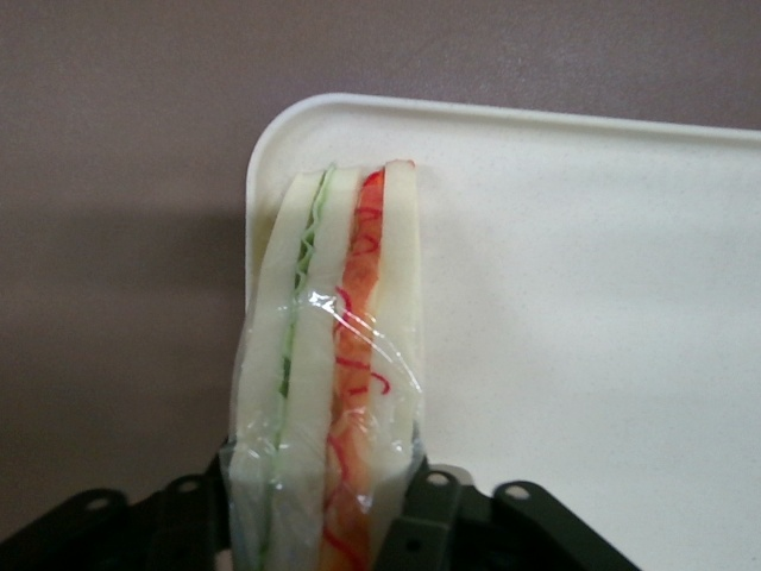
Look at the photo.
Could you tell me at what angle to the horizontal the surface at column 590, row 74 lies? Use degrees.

0 deg

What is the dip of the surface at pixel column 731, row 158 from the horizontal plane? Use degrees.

2 deg

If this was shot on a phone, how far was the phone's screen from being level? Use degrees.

14 deg

